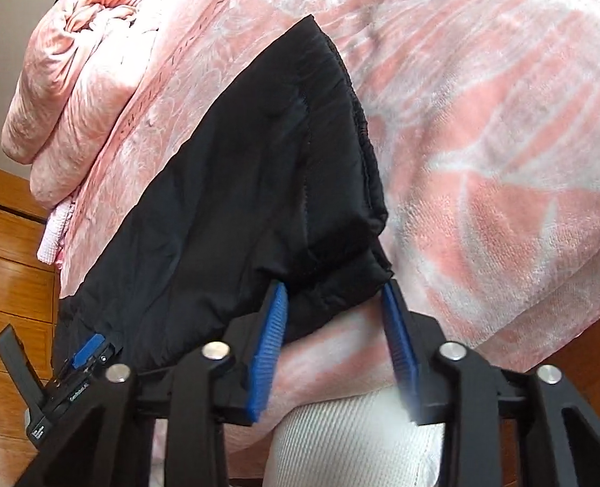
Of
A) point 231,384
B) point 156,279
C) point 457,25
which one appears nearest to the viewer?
point 231,384

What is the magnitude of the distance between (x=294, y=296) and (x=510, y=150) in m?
0.106

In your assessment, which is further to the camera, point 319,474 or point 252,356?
point 319,474

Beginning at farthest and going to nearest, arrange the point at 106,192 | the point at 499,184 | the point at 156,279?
the point at 106,192 → the point at 156,279 → the point at 499,184

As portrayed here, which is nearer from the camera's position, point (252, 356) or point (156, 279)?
point (252, 356)

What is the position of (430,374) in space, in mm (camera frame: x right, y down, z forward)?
(30, 32, 70)

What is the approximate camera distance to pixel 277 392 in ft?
0.499

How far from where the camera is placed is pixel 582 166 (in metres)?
0.088

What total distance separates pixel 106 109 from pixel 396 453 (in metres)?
0.870

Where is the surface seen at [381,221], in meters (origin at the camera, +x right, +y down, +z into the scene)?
(0.030, -0.008, 0.116)

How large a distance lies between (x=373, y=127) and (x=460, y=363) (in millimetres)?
132

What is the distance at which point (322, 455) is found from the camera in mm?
148

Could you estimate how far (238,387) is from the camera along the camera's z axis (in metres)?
0.072

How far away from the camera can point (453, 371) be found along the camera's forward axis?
0.220 ft

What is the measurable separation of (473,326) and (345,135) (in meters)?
0.097

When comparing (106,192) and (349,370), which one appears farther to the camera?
(106,192)

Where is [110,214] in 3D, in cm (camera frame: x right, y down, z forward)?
(-33.4, -4.1, 50.6)

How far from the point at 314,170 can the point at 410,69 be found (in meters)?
0.084

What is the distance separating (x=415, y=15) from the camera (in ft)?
0.518

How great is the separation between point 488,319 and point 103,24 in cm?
106.8

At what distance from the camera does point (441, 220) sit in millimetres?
121

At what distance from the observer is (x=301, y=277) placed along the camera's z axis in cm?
12.8

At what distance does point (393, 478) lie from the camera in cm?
13.2
